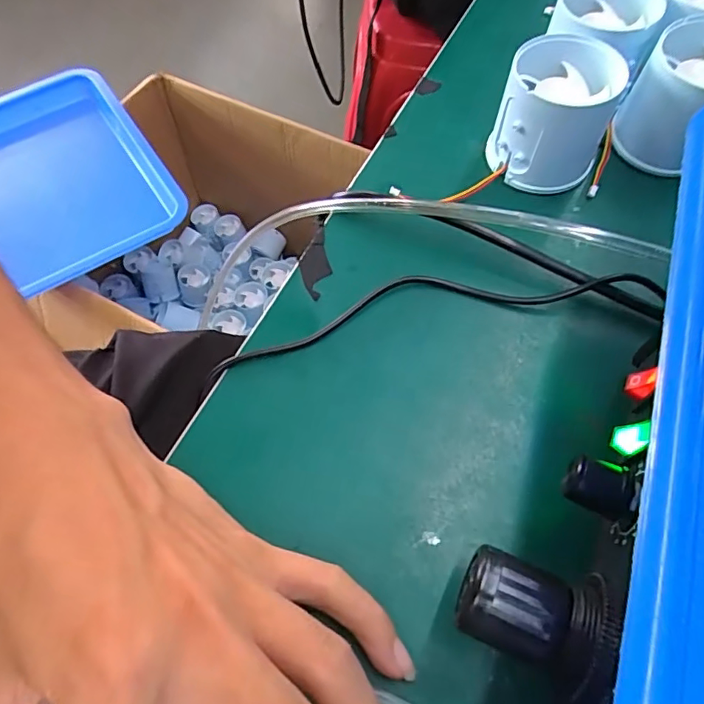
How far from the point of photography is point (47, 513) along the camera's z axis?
0.519ft

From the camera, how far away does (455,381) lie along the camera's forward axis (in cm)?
23.5

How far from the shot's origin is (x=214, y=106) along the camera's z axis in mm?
794

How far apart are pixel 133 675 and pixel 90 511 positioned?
0.052 meters

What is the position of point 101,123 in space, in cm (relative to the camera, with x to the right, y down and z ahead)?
(-35.1, -32.0, 74.6)

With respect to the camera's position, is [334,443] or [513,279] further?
[513,279]

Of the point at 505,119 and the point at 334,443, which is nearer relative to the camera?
the point at 334,443

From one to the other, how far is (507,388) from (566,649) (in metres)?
0.104

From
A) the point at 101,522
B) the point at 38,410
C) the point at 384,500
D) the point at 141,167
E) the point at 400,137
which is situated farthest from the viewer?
the point at 141,167

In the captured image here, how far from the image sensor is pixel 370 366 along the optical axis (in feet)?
0.782

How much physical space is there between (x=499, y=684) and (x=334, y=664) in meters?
0.065

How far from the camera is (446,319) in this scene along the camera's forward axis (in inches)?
9.73

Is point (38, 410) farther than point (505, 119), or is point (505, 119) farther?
point (505, 119)

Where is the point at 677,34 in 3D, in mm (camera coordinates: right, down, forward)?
(160, -156, 262)

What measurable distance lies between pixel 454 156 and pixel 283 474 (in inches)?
7.94

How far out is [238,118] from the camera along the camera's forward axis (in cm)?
79.4

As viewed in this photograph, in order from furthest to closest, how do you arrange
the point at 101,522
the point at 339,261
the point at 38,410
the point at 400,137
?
the point at 400,137, the point at 339,261, the point at 38,410, the point at 101,522

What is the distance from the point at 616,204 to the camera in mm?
285

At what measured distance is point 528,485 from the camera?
0.211m

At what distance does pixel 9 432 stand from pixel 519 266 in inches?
8.41

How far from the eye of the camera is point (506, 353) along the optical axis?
9.34 inches

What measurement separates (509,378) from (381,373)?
56mm

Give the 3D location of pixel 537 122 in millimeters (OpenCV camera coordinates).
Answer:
(87, -108, 249)
